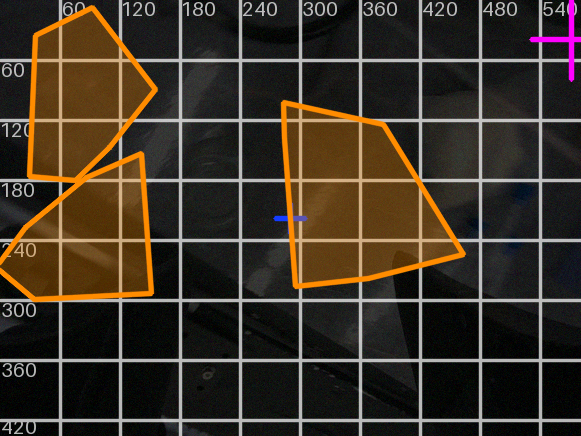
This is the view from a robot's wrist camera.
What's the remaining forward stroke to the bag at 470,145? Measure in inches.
4.5in.
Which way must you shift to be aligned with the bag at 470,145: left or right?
Right.
